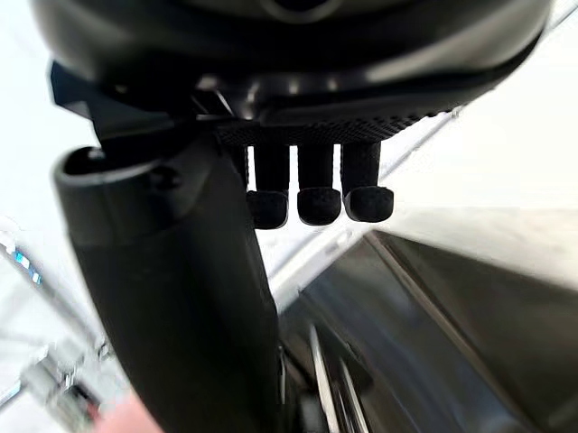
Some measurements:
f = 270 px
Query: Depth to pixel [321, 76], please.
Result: About 0.048m
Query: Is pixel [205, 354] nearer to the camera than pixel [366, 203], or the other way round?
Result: Pixel [205, 354]
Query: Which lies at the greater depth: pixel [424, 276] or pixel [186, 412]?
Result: Pixel [424, 276]
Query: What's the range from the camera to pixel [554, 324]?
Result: About 0.197m
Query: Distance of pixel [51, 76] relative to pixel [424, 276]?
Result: About 0.235m
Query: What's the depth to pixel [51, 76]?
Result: About 0.050m
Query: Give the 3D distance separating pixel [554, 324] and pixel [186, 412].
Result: About 0.257m
